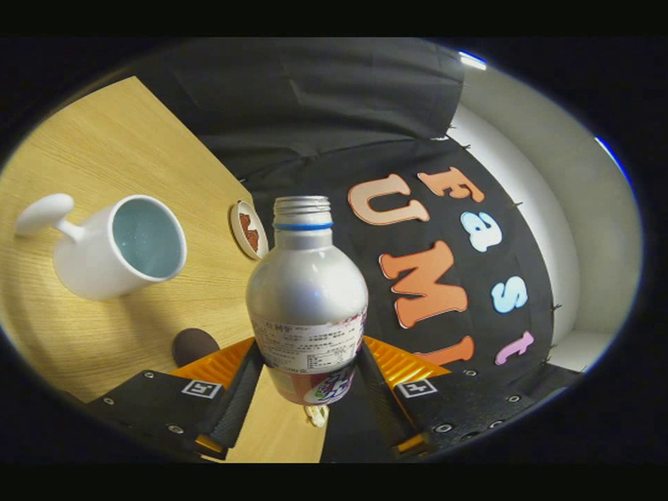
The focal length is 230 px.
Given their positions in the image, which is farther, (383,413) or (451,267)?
(451,267)

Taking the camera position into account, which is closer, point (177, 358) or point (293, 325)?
point (293, 325)

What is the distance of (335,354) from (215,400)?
0.209 feet

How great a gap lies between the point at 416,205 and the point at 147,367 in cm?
90.1

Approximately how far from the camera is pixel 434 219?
805 millimetres

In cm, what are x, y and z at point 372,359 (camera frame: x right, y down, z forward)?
(2.2, 6.5, 10.7)

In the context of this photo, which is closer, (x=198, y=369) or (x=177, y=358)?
(x=198, y=369)

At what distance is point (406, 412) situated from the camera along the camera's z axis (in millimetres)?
59

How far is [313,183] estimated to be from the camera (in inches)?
33.28

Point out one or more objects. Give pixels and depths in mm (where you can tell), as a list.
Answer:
- white cup (120, 254)
- white wall (555, 208)
- silver bottle (306, 291): 92 mm
- round coaster (249, 229)
- black cloth wall (305, 97)
- pale scrap (316, 415)

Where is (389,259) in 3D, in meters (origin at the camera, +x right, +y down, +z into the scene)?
(0.192, 0.033, 0.770)

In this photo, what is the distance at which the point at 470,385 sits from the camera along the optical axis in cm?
6.6

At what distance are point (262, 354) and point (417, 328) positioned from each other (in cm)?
71.8

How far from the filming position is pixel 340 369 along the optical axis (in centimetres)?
11.0

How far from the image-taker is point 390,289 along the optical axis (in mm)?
744

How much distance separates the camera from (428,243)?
0.781 m

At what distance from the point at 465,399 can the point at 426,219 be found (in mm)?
827

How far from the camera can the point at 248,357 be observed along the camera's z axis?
0.103 m
